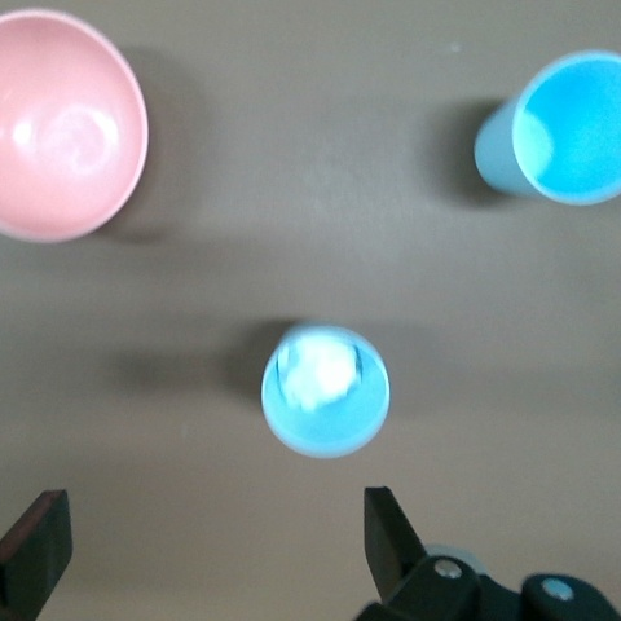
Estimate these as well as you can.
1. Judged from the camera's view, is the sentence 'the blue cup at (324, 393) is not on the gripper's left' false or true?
true
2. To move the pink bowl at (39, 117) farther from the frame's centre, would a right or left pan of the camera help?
right
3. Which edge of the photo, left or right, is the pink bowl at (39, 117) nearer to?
left
